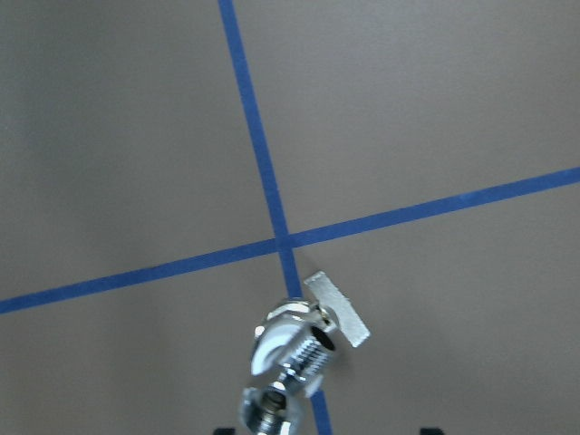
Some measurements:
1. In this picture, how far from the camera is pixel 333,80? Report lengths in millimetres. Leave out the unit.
289
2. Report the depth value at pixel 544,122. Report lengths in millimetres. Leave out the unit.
278
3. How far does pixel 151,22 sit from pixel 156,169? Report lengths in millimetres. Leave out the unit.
106
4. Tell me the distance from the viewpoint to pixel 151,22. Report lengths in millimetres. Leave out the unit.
300
